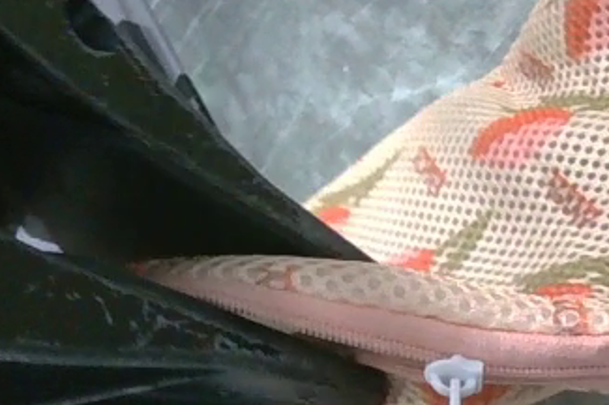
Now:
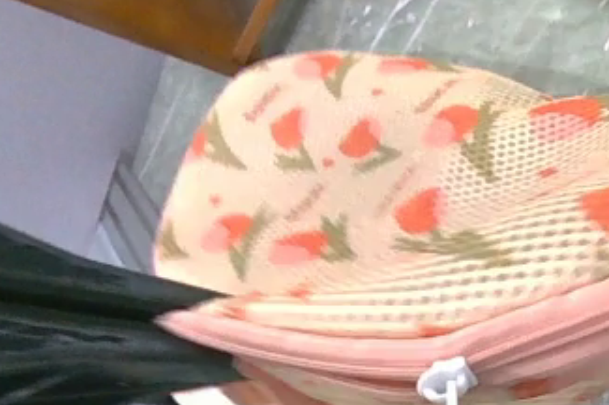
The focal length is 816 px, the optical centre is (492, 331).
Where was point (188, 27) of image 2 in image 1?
out of view
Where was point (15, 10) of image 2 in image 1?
out of view
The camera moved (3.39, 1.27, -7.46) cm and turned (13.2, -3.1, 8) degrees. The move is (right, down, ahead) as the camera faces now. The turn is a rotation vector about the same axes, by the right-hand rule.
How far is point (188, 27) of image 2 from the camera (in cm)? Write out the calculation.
In image 1: out of view, so can't triangulate
Depth by eye ≈ 51.7 cm
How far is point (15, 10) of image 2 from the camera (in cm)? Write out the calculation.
In image 1: out of view, so can't triangulate
Depth by eye ≈ 65.3 cm
